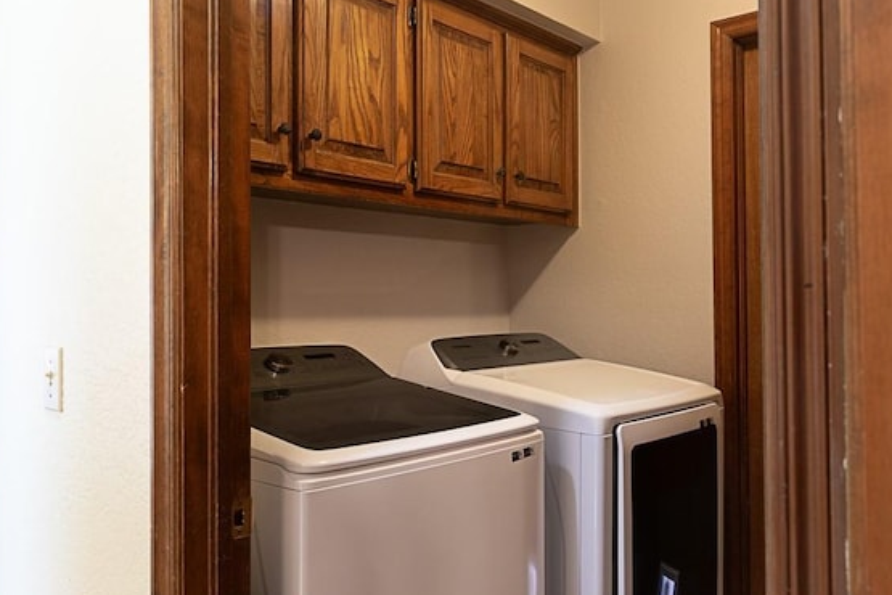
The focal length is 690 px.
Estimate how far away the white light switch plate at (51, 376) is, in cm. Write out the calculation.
Endpoints: (53, 348), (54, 411)
True size ≈ 10.8 cm
Size in the image = √((54 - 53)² + (411 - 348)²) = 63 px
Distance from the camera = focal length · true size / size in the image = 690 · 10.8 / 63 = 118.3 cm
